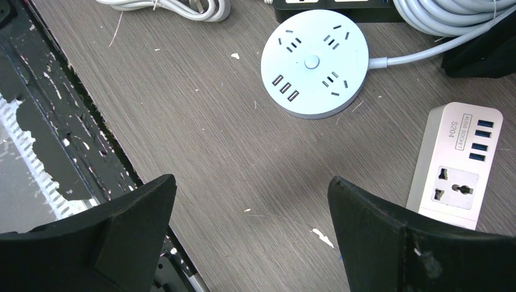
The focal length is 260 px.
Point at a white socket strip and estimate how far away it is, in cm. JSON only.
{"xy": [316, 53], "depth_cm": 26.4}
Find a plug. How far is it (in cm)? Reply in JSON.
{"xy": [461, 135], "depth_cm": 23.8}
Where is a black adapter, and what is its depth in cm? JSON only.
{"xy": [380, 15], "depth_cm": 26.8}
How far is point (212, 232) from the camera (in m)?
0.317
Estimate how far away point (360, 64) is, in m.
0.252
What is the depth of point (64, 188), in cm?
35.7
